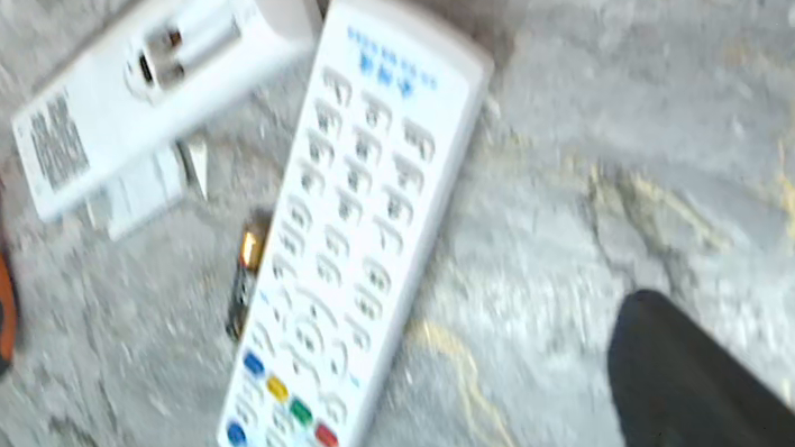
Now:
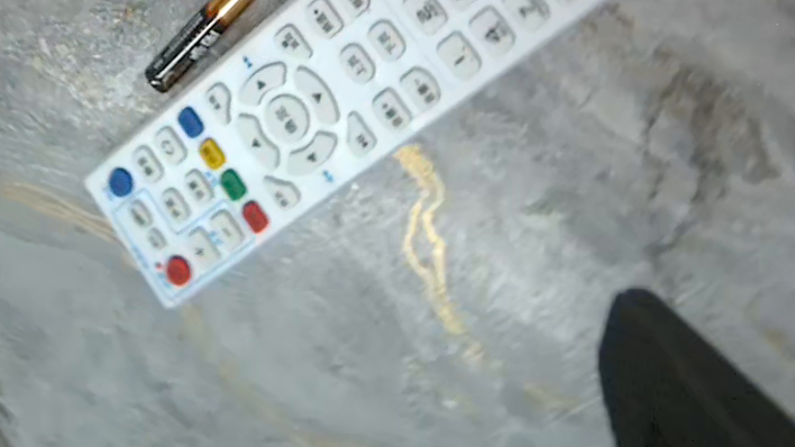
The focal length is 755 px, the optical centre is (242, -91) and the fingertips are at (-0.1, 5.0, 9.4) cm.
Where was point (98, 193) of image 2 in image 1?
out of view
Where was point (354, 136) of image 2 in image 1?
[354, 338]
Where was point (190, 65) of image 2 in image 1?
[244, 311]
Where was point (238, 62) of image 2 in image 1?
[259, 300]
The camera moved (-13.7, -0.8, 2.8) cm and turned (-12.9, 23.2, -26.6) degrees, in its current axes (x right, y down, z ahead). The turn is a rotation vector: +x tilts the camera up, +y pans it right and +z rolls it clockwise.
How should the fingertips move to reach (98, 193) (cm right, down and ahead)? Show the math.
In image 1: out of view, so can't triangulate
Depth ≈ 24.1 cm
Right of the camera ≈ -4.6 cm
Down from the camera ≈ 8.5 cm
Offset = (right, down, depth) − fingertips = (-4.6, 8.5, 24.1) − (-0.1, 5.0, 9.4) = (-4.5, 3.5, 14.7) cm
Between the fingers? no
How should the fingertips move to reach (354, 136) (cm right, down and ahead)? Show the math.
In image 1: (354, 338)
Lens distortion: small
With the camera's turn undone = (354, 338) rotated by (12.9, -23.2, 26.6) degrees = (-107, 95)
Disparity in x = -107 − 354 = -461 px
Pixels from centre = -107 − 242 = -349 px
Depth = (focal length × move right − pixels from centre × move ahead) ÷ disparity = (755 × (-13.7) − (-349) × 2.8) ÷ (-461) = (-10343.5 − (-977.2)) ÷ (-461) = -9366.3 ÷ (-461) = 20.3 cm
Right of the camera ≈ 3.0 cm
Down from the camera ≈ 5.7 cm
Offset = (right, down, depth) − fingertips = (3.0, 5.7, 20.3) − (-0.1, 5.0, 9.4) = (3.1, 0.7, 10.9) cm
Between the fingers? no
